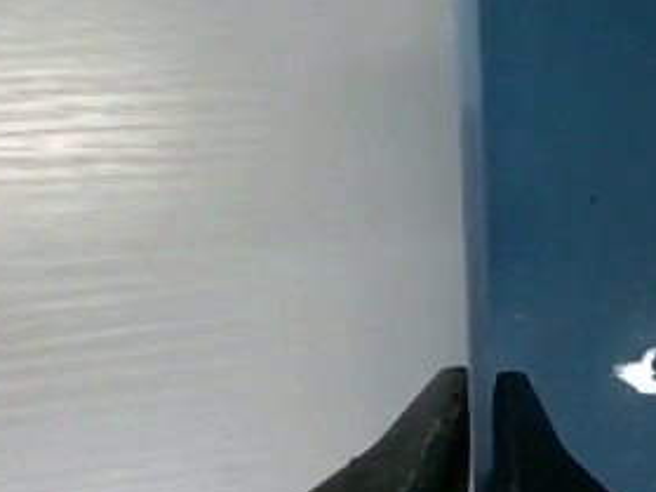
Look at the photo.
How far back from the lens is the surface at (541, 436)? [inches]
4.2 in.
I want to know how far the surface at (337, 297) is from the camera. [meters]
0.185 m.
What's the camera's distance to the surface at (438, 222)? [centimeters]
18.0 cm.
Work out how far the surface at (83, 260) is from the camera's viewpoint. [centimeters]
18.5 cm.
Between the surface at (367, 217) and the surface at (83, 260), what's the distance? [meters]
0.053 m.
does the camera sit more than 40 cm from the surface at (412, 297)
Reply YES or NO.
NO.
